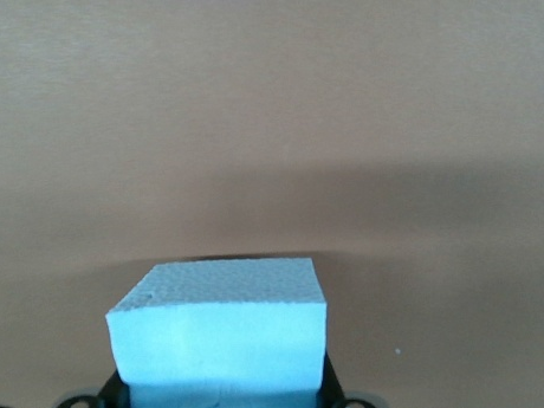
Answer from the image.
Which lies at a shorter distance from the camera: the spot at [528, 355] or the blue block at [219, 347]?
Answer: The blue block at [219, 347] is nearer.
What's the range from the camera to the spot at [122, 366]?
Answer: Close to 4.9 inches.
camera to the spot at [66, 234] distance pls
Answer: I'd estimate 7.8 inches.
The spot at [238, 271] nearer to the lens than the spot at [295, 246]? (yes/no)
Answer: Yes
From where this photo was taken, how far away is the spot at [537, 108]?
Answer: The spot at [537, 108] sits about 7.7 inches away.
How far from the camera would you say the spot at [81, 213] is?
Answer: Roughly 7.7 inches.
